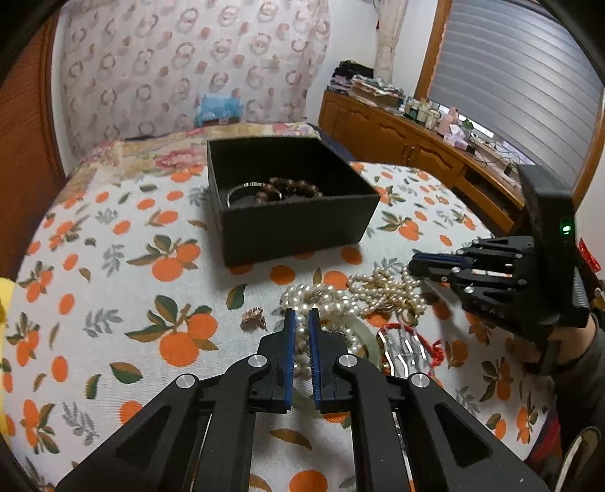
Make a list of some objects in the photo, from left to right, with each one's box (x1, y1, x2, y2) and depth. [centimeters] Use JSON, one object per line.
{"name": "blue plastic bag", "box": [196, 95, 244, 128], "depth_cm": 152.6}
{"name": "black box", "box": [207, 137, 380, 267], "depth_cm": 15.5}
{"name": "small brown hair clip", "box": [240, 307, 267, 331], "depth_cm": 15.1}
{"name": "brown bead bracelet", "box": [254, 177, 323, 203], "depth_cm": 23.7}
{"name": "wooden cabinet", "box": [319, 91, 524, 234], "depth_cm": 154.5}
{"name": "red string bracelet", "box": [384, 322, 445, 368], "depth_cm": 15.1}
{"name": "pink bottle", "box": [437, 107, 459, 136], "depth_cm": 110.8}

